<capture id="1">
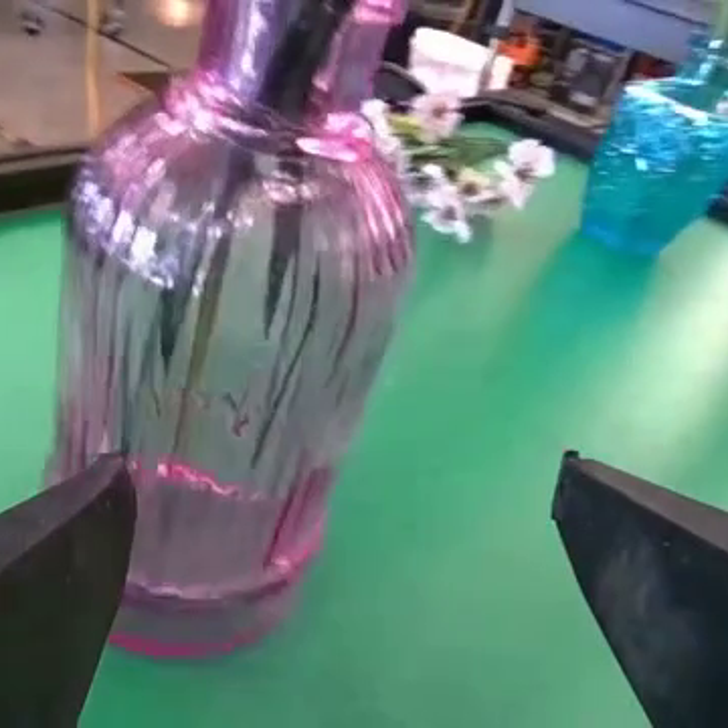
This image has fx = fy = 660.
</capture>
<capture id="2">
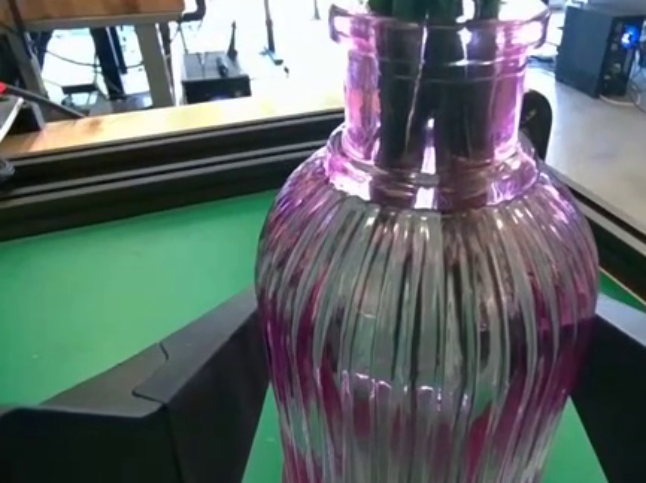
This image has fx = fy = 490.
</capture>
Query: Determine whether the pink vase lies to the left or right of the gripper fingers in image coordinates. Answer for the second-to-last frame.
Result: Left
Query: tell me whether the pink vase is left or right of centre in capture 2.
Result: Right
